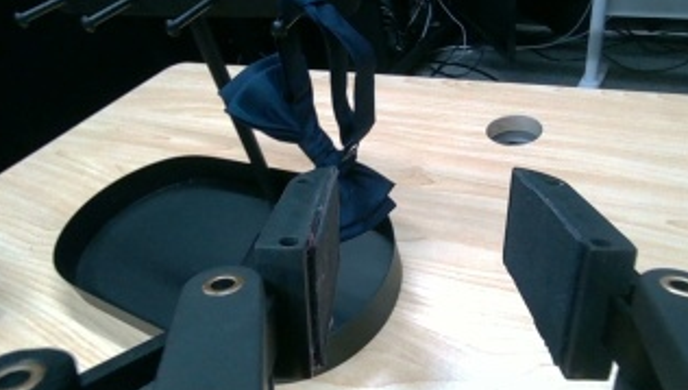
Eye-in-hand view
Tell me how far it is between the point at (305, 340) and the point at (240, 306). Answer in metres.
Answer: Somewhere around 0.015 m.
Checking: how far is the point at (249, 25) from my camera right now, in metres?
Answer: The depth is 1.566 m.
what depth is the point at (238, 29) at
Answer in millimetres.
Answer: Approximately 1557 mm.
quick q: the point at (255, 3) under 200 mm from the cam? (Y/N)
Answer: N
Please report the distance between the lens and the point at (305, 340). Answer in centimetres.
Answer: Approximately 7.7 cm.
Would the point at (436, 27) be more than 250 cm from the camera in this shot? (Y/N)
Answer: N
